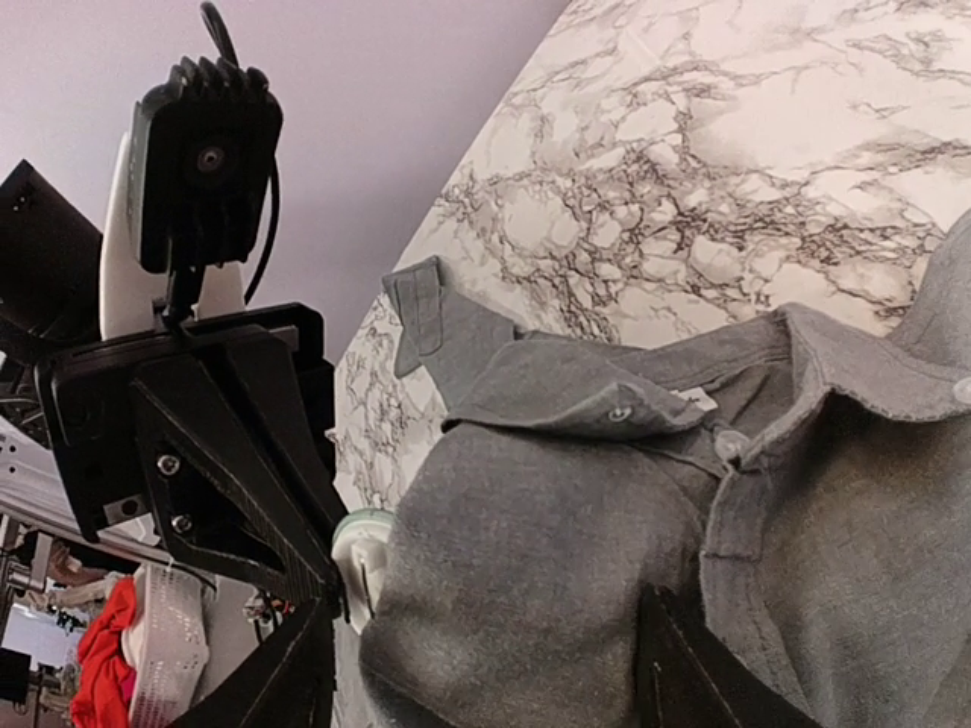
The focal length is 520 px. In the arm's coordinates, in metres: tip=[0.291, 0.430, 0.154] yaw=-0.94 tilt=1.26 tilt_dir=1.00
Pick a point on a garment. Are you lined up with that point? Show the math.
Garment: pixel (800, 504)
Spot straight below the gripper: (479, 625)
Offset right in the image ~ 0.041 m
Offset up in the image ~ 0.034 m
Image right, in the arm's axes = (cos(yaw), sin(yaw)) = (cos(-0.94), sin(-0.94)) = (0.590, -0.808)
Image up, in the arm's axes = (-sin(yaw), cos(yaw)) = (0.808, 0.590)
Move = offset right * image right + offset up * image up = 0.041 * (0.590, -0.808) + 0.034 * (0.808, 0.590) = (0.052, -0.013) m
New position = tip + move = (0.291, 0.430) + (0.052, -0.013) = (0.343, 0.417) m
Distance to move = sqrt(0.052**2 + (-0.013)**2) = 0.054 m
Lined up (within 0.02 m)? 0.054 >= 0.02, so no
